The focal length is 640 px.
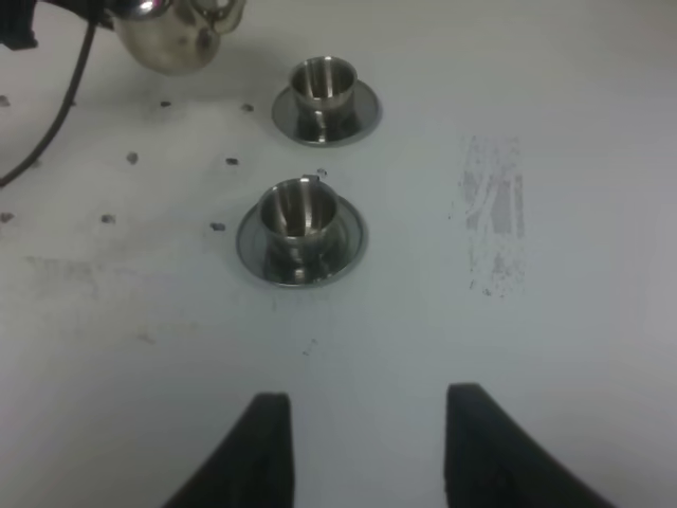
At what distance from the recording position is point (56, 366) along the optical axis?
1.390ft

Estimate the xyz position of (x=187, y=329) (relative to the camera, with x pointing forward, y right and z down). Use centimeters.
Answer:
(43.6, -10.1, 4.9)

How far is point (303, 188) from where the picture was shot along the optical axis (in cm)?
46.3

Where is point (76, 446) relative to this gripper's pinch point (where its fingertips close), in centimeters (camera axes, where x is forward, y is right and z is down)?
(-2.3, -4.4, -0.2)

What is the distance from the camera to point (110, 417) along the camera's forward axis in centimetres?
10.6

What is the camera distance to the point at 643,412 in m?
0.10

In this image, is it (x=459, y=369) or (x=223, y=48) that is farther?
(x=223, y=48)

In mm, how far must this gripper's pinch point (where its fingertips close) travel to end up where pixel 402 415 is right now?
276

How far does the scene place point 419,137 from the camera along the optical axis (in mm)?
548

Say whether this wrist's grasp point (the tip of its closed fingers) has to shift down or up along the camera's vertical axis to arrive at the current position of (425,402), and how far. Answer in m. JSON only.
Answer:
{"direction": "down", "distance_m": 0.058}

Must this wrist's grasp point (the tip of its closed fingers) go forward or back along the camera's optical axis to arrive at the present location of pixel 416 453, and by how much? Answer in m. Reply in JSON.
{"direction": "forward", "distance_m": 0.250}

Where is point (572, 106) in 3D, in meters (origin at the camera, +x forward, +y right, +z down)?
(0.560, 0.206, -0.132)

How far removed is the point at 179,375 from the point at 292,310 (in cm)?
8.6

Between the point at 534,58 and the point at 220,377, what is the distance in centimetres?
42.2

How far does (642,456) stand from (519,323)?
0.33 m

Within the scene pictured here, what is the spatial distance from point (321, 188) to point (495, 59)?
263 millimetres

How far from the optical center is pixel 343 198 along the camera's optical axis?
1.645 ft

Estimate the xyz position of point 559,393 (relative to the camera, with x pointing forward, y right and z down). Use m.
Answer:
(0.390, 0.135, 0.082)

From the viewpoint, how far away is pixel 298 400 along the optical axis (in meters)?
0.40

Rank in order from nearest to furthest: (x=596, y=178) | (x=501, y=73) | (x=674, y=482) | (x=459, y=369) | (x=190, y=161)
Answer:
(x=674, y=482) → (x=459, y=369) → (x=596, y=178) → (x=190, y=161) → (x=501, y=73)

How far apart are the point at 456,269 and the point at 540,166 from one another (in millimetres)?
128

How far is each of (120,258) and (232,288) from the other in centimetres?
9.3

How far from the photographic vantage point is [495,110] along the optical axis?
1.846 feet

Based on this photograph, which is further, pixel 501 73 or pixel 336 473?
pixel 501 73

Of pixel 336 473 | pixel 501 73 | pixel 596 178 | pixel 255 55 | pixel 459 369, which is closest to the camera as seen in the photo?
pixel 336 473

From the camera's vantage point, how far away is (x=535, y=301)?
433mm
